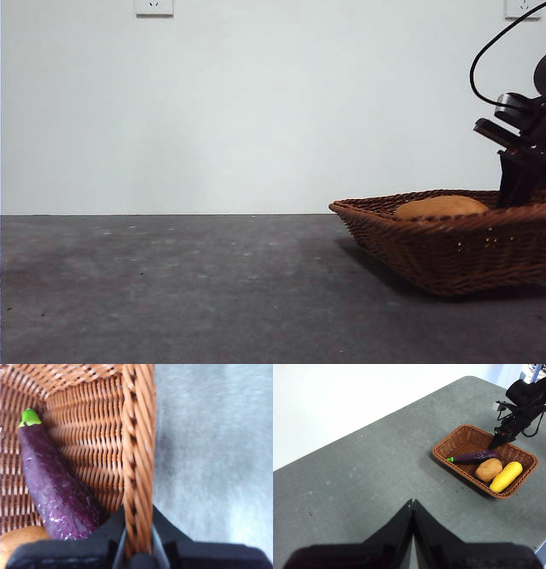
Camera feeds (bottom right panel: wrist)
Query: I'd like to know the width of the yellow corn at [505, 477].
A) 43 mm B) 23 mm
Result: A) 43 mm
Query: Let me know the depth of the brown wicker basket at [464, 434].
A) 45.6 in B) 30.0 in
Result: B) 30.0 in
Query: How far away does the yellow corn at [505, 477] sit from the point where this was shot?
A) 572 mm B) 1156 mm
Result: A) 572 mm
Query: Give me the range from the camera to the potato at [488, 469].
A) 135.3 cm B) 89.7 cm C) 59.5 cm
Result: C) 59.5 cm
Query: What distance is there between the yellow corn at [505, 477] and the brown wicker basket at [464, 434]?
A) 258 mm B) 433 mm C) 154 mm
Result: A) 258 mm
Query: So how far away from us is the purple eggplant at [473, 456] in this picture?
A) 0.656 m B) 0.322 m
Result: A) 0.656 m
